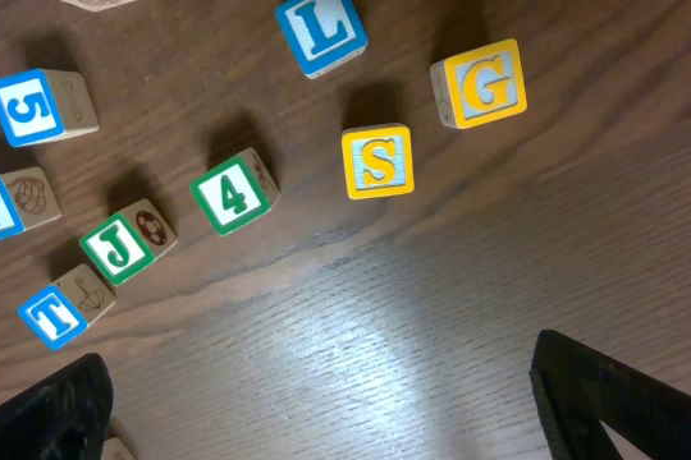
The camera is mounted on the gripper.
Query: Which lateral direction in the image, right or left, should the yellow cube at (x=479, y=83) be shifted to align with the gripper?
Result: Left.
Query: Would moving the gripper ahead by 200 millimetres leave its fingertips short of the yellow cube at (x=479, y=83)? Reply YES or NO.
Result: NO.
